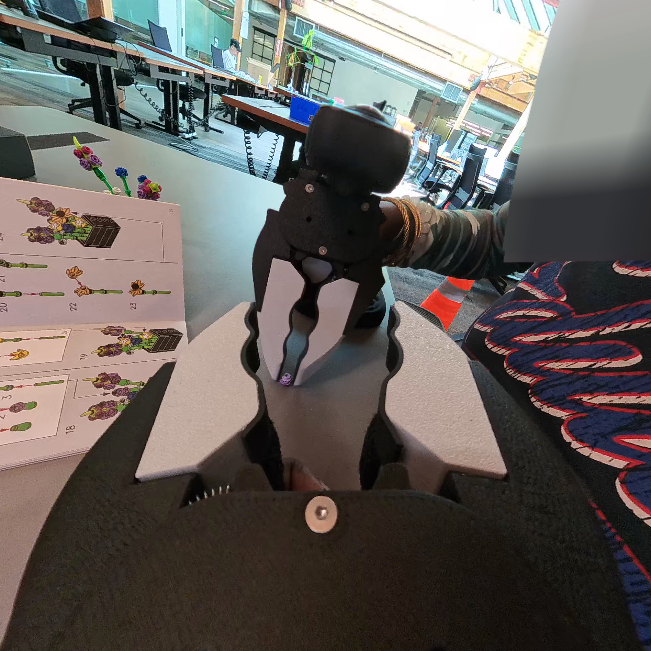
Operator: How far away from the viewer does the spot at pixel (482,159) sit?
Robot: Looks like 100.0 inches.
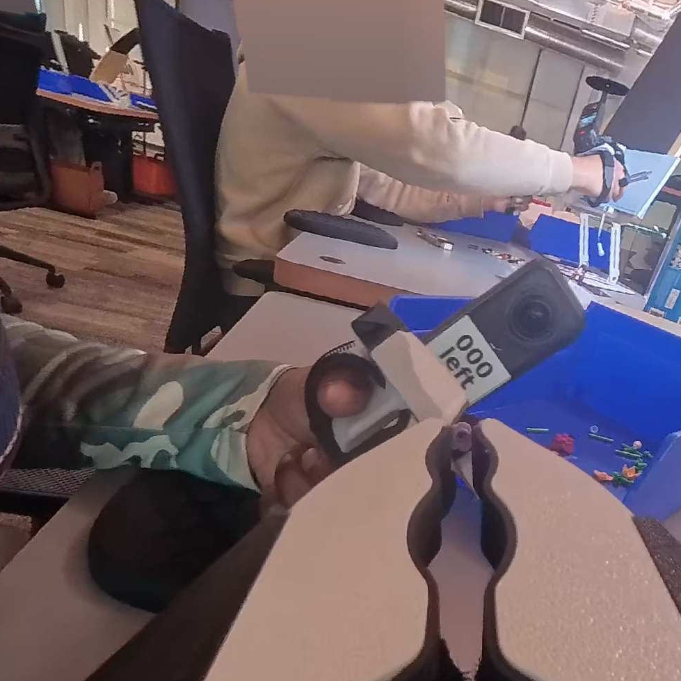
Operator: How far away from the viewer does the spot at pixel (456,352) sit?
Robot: Looks like 11.3 inches.
